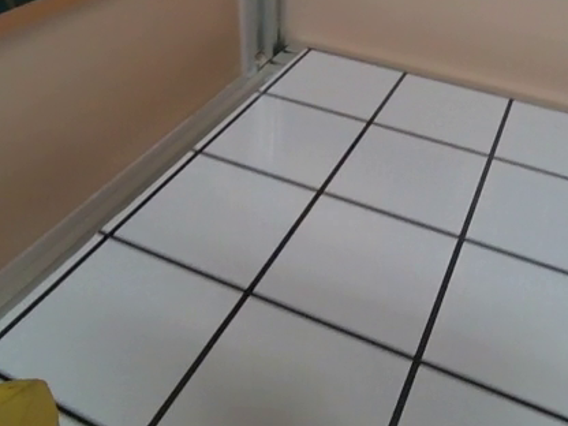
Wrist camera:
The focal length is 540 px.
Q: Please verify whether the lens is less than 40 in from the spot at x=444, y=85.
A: Yes.
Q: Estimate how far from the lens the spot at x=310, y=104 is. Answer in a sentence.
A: The spot at x=310, y=104 appears at a camera distance of 46.4 cm.
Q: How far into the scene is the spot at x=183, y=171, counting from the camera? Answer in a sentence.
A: From the lens, the spot at x=183, y=171 is about 39.2 cm away.
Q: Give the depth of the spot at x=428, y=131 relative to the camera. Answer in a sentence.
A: Looking through the camera, the spot at x=428, y=131 is about 43.4 cm away.
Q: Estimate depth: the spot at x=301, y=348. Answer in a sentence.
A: From where the picture was taken, the spot at x=301, y=348 is about 28.1 cm away.
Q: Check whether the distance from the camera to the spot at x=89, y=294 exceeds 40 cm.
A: No.
